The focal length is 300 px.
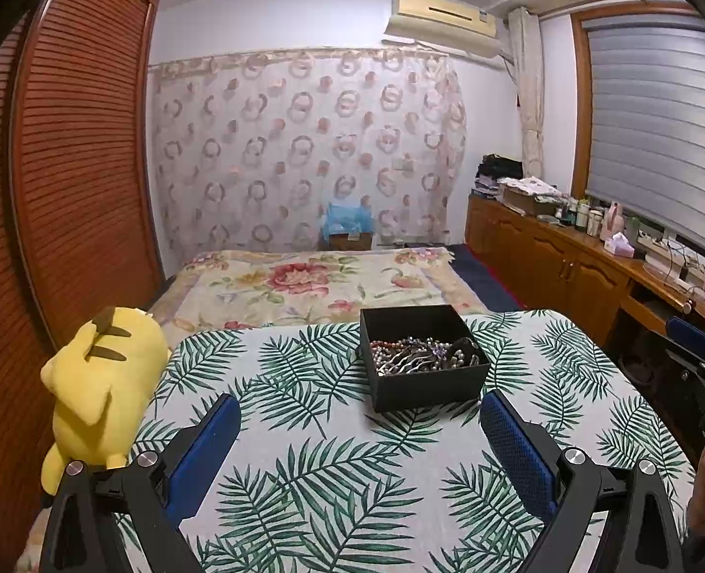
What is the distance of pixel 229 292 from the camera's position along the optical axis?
1117mm

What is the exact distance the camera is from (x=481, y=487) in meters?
0.211

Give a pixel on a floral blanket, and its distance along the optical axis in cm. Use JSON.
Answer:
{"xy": [313, 281], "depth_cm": 124.1}

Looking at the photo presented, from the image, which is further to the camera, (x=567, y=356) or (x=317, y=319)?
(x=317, y=319)

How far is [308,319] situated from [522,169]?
6.475 ft

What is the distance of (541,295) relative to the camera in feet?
4.909

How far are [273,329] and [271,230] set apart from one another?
5.985 ft

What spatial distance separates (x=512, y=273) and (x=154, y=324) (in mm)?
1923

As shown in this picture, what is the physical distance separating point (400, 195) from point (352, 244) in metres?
0.561

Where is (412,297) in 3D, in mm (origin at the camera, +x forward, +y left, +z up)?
(1127, -227, -42)

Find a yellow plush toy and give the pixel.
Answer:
(101, 388)

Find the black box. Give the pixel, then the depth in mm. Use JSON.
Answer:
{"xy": [430, 393], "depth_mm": 297}

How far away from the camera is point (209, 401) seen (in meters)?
0.308

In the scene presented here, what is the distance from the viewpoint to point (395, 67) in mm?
1736

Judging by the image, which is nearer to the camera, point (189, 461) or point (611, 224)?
point (189, 461)

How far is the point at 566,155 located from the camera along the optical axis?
61.34 inches

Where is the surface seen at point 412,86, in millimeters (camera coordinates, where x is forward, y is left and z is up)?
(1809, -418, 1476)

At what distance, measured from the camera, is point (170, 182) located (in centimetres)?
182.1

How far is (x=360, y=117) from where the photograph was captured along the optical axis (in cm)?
189.5

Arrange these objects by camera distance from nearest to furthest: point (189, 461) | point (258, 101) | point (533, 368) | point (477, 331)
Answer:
point (189, 461) → point (533, 368) → point (477, 331) → point (258, 101)
